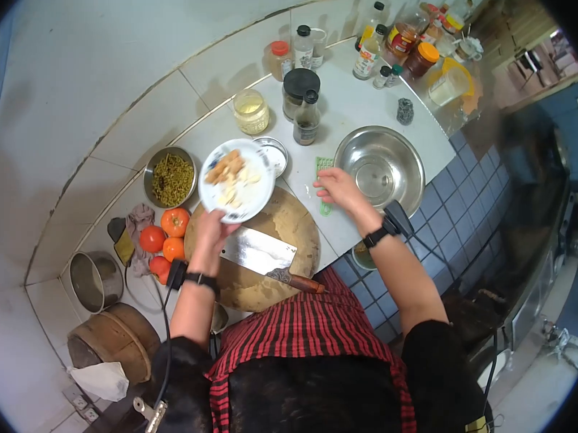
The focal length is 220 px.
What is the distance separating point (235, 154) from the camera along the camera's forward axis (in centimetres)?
49.8

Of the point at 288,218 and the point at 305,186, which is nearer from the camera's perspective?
the point at 288,218

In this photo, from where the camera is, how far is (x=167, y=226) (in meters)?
0.564

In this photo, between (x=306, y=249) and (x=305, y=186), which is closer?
(x=306, y=249)

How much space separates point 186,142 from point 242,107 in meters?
0.232

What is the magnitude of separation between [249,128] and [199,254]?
365mm

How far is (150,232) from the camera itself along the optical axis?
58.0 cm

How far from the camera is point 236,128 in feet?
2.248

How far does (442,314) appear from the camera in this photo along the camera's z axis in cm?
29.3

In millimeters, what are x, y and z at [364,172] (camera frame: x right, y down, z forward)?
(233, -134, 649)

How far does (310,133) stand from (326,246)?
321 millimetres

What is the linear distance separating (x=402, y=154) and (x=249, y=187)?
0.450 metres

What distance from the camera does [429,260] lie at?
1477 mm

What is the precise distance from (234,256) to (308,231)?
211mm

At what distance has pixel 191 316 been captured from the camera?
34.9 centimetres

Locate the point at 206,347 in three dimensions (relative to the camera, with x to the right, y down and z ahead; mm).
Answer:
(-153, 251, 349)

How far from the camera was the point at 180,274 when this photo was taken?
399 mm

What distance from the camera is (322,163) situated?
2.063 feet

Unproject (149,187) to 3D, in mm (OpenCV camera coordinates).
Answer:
(-432, -90, 586)

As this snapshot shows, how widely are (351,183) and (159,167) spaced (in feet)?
1.843
